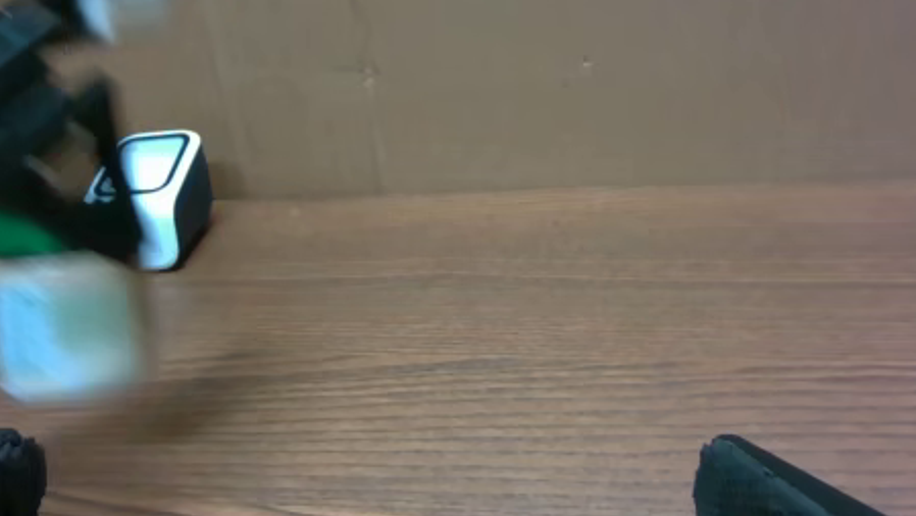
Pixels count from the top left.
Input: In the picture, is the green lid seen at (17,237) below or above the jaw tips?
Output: Above
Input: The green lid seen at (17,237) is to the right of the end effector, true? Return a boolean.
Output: False
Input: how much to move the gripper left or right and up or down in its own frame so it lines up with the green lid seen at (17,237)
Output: Left by 15.5 cm, down by 5.0 cm
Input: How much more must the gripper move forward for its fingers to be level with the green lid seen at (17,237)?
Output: About 17.8 cm
